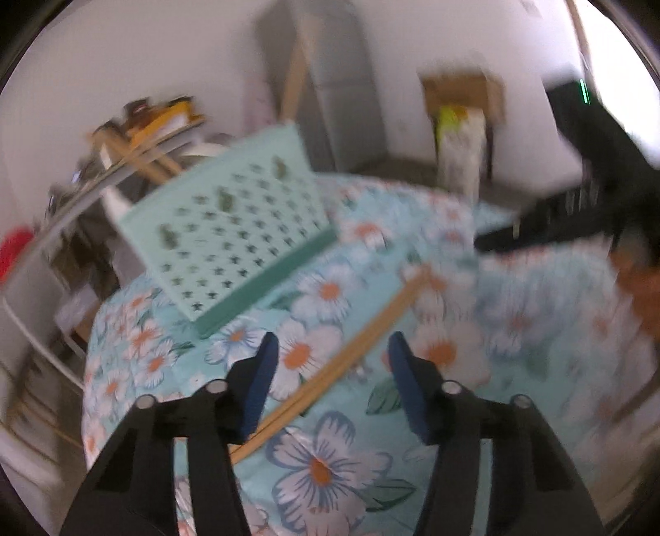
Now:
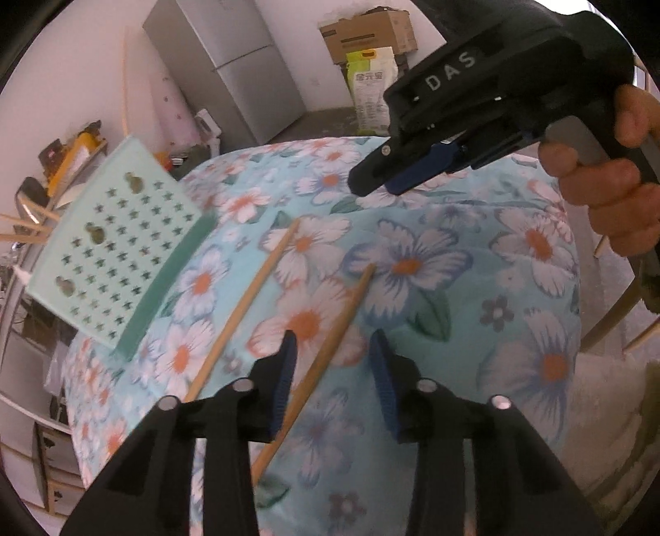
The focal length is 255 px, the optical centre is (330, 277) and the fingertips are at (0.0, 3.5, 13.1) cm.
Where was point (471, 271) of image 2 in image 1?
[561, 337]
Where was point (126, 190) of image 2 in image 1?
[269, 172]
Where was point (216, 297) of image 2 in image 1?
[348, 309]
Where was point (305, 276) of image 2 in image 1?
[442, 313]
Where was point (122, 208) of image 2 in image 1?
[260, 187]
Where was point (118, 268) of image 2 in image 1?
[234, 244]
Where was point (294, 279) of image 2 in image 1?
[432, 313]
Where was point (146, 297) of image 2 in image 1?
[248, 283]
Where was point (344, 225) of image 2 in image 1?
[471, 279]
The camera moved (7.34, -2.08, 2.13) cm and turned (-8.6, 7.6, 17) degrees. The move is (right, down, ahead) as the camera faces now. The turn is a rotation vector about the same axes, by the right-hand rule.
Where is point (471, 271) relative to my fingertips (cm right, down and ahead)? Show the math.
In image 1: (561, 337)
Lens distortion: too large to triangulate
Depth ~ 12.0 cm
Right of the camera ~ 7.5 cm
Down from the camera ~ -0.3 cm
Offset = (right, down, depth) - fingertips = (7.5, -0.3, 12.0) - (0.0, 3.5, 13.1) = (7.5, -3.8, -1.1) cm
Would the fingertips close on that exact spot? no
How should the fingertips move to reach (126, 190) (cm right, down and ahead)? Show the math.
In image 1: (269, 172)
Lens distortion: too large to triangulate
Depth ~ 16.1 cm
Right of the camera ~ -18.2 cm
Down from the camera ~ -7.8 cm
Offset = (right, down, depth) - fingertips = (-18.2, -7.8, 16.1) - (0.0, 3.5, 13.1) = (-18.2, -11.3, 3.0) cm
Would the fingertips close on that exact spot? no
